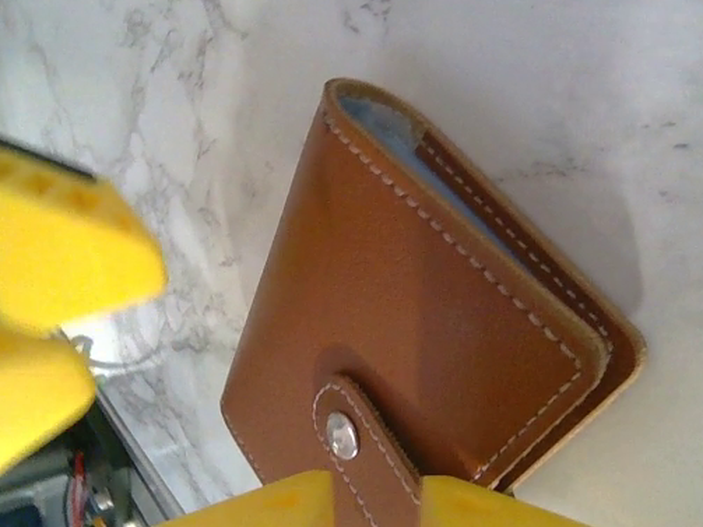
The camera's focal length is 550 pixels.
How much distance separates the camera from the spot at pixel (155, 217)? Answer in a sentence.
The spot at pixel (155, 217) appears at a camera distance of 0.239 m.

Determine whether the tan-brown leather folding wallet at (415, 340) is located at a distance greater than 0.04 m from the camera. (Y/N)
Y

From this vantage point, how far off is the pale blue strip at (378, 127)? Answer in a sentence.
The camera's distance to the pale blue strip at (378, 127) comes out to 0.102 m.

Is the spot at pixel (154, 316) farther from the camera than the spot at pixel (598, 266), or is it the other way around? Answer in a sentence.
For the spot at pixel (154, 316) versus the spot at pixel (598, 266), the deeper object is the spot at pixel (154, 316).

